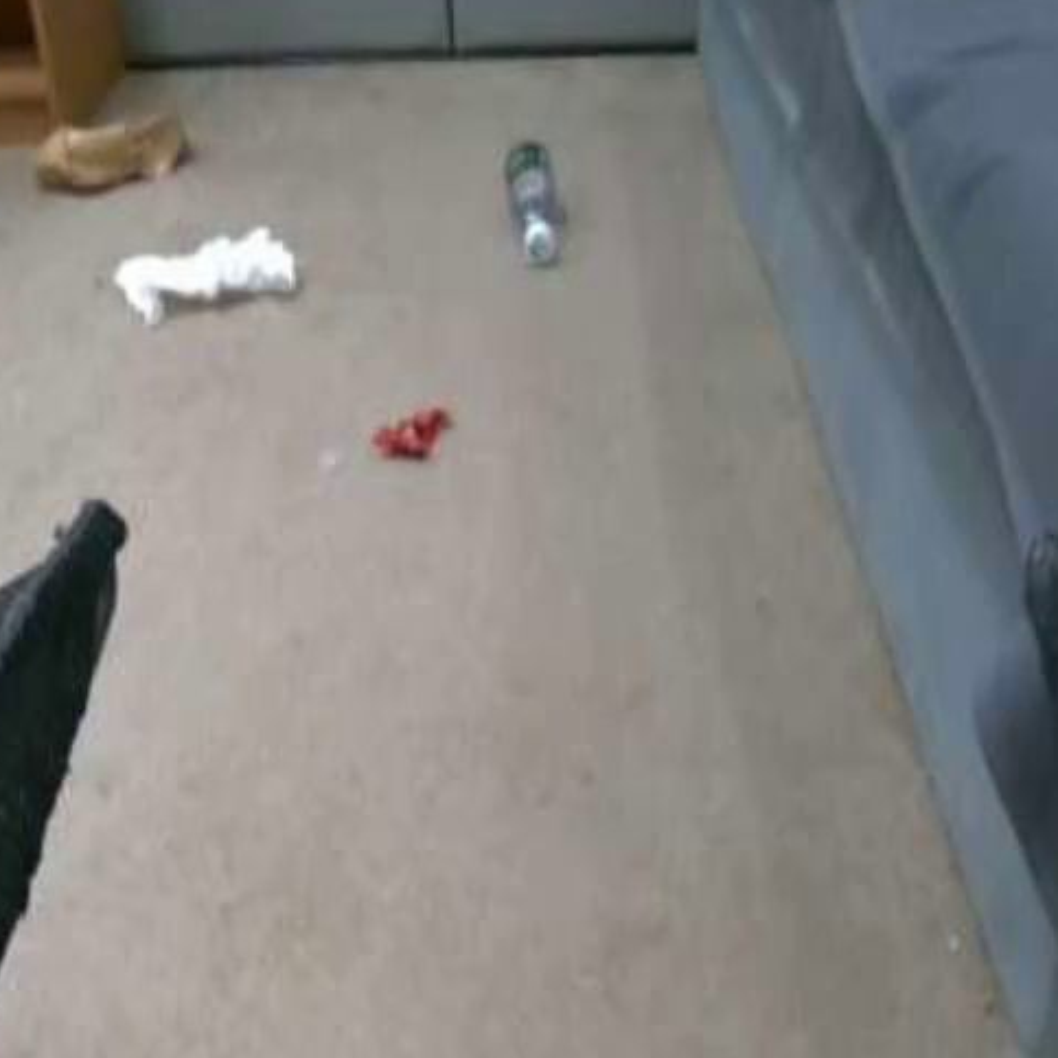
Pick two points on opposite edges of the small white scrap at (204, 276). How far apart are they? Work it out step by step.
True size ≈ 18.5 cm
Endpoints: (125, 295), (293, 255)
Size in the image = √((293 - 125)² + (295 - 255)²) = 173 px
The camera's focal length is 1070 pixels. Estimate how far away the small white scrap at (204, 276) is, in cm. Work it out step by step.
Distance from the camera = focal length · true size / size in the image = 1070 · 18.5 / 173 = 114.4 cm
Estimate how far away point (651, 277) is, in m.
1.176
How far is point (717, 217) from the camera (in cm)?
127.6
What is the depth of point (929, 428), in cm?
59.1
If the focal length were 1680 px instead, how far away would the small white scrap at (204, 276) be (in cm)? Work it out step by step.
Distance from the camera = focal length · true size / size in the image = 1680 · 18.5 / 173 = 179.7 cm
